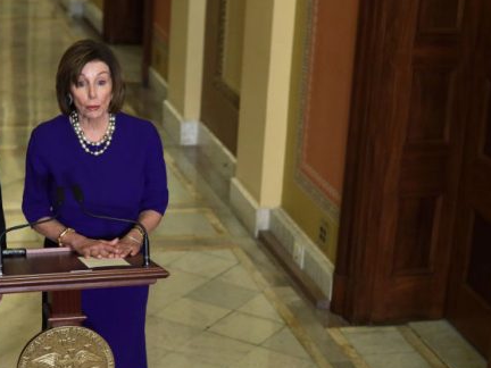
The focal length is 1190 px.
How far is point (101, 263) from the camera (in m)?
3.512
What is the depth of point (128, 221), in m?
3.527
